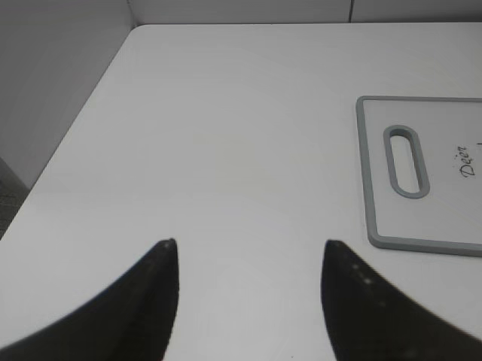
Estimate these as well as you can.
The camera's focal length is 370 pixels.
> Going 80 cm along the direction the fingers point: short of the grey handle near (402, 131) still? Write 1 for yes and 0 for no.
0
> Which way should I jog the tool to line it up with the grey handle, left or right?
Right!
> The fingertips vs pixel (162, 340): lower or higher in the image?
Higher
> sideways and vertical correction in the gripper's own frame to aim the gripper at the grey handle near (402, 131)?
19.2 cm right; 4.4 cm down
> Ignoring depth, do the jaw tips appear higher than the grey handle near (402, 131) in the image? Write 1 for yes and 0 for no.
0
